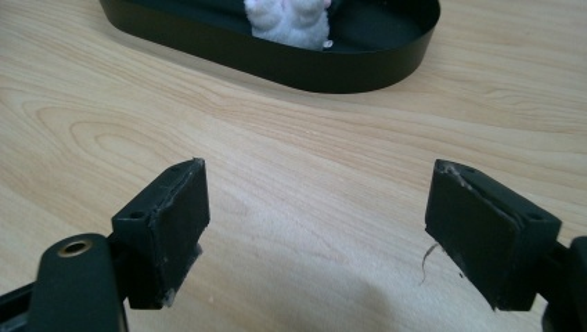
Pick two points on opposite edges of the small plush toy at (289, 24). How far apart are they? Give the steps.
Real size ≈ 4.8 cm
Edge pixels: (252, 24), (327, 24)
Size in the image = 327 − 252 = 75 px
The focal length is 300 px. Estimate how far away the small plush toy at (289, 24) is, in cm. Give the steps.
Distance from the camera = focal length × real size / size in the image = 300 × 4.8 / 75 = 19.2 cm
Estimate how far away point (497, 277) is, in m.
0.069
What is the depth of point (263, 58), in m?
0.197
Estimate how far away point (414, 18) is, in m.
0.252
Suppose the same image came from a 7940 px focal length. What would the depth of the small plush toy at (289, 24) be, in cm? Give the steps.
Distance from the camera = focal length × real size / size in the image = 7940 × 4.8 / 75 = 508.2 cm
